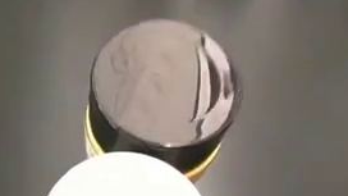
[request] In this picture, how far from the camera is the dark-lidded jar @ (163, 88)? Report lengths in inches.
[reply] 4.6 in or so.
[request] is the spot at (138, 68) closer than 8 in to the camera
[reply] Yes.
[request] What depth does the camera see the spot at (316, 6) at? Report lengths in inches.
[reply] Looks like 12.1 in.
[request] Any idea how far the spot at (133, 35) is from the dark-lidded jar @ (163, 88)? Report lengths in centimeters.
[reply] It comes to 2.0 cm.
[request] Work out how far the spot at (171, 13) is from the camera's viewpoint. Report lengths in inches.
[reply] The spot at (171, 13) sits about 11.1 in away.
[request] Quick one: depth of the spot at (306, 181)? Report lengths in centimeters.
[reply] Approximately 23.8 cm.
